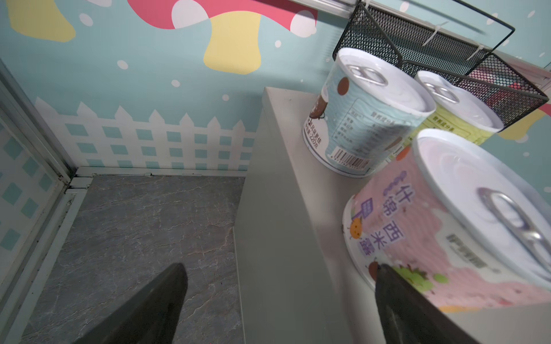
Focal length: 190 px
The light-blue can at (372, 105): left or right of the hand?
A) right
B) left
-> A
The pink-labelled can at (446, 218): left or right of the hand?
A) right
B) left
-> A
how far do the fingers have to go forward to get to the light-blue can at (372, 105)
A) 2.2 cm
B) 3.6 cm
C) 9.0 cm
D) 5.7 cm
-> D
